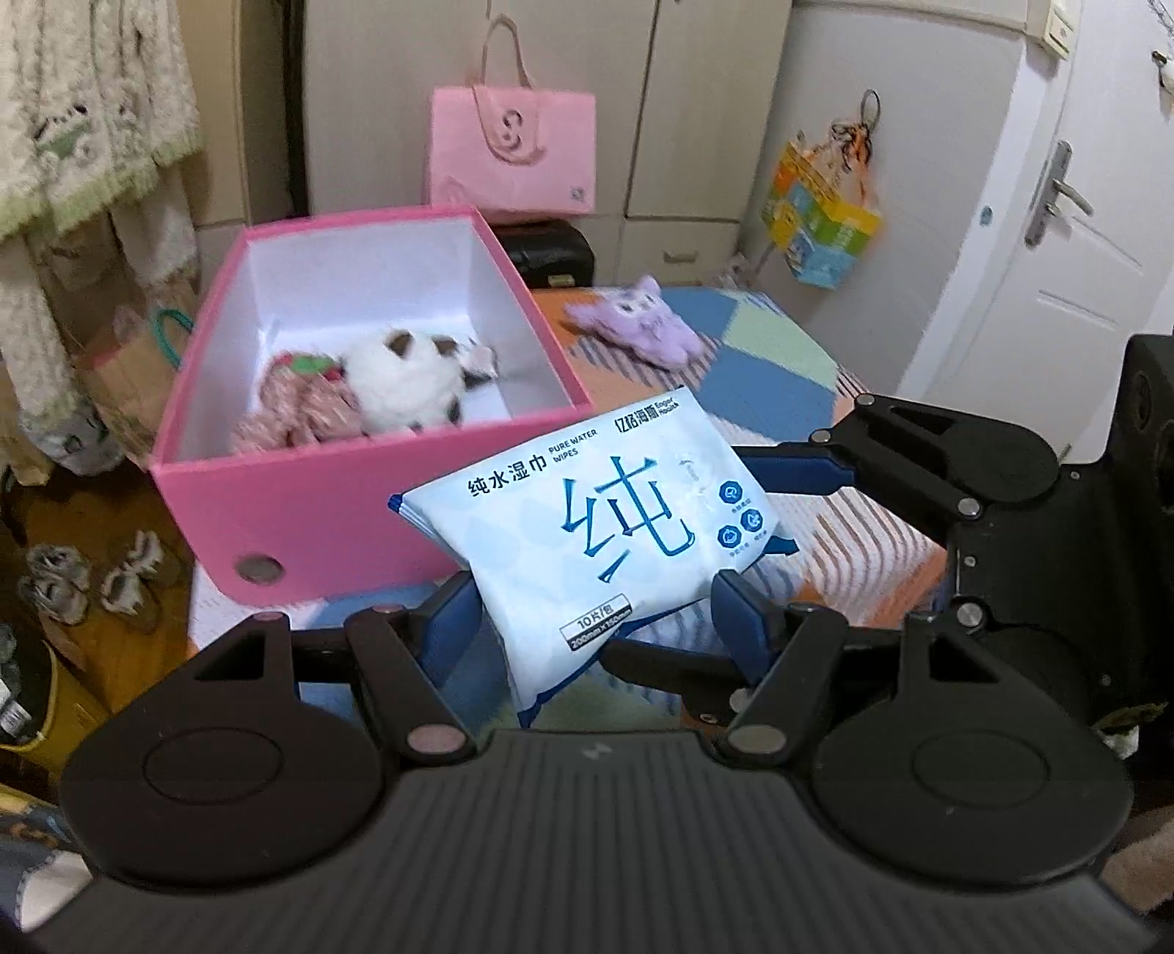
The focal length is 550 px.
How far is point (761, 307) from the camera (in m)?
0.613
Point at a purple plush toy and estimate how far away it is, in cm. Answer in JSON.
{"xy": [633, 319], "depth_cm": 47.1}
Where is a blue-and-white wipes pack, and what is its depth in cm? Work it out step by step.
Pixel: (609, 521)
Opposite edges: (542, 437), (650, 617)
Apparent span = sqrt((650 - 542)**2 + (617 - 437)**2) = 210 px
Physical span ~ 6.7 cm
Depth = focal length * physical span / apparent span = 550 * 6.7 / 210 = 17.5 cm
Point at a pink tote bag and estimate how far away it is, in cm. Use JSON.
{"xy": [511, 150], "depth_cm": 89.3}
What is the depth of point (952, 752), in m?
0.049
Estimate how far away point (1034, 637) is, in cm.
10.4
